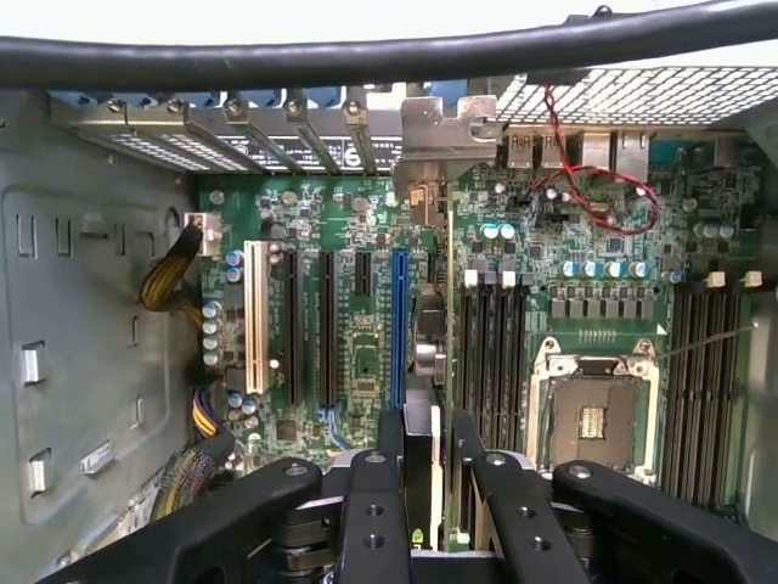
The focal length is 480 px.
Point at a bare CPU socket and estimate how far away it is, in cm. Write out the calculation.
Pixel: (592, 408)
Edge pixels: (553, 421), (633, 424)
Apparent size = sqrt((633 - 553)**2 + (424 - 421)**2) = 80 px
Physical size ~ 4.8 cm
Depth = focal length * physical size / apparent size = 480 * 4.8 / 80 = 28.8 cm
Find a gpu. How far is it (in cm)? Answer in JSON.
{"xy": [421, 443], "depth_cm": 12.9}
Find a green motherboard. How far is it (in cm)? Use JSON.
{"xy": [354, 245], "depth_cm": 27.5}
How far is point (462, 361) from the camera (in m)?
0.277
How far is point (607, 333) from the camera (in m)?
0.277
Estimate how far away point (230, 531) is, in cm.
8.4
